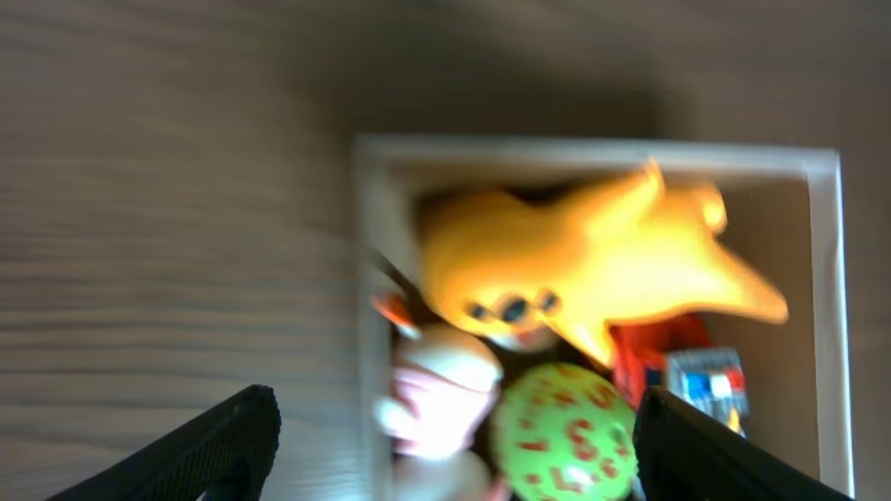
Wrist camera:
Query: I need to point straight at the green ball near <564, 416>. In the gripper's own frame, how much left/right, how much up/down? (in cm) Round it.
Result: 5 right and 8 down
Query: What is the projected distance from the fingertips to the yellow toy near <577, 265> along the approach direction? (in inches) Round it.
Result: 4
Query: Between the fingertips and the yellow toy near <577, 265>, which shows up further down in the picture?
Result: the fingertips
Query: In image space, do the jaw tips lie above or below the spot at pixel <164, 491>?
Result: above
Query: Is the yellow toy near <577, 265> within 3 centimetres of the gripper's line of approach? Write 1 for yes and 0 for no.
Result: 0
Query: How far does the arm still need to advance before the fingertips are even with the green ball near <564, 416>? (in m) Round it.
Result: 0.07
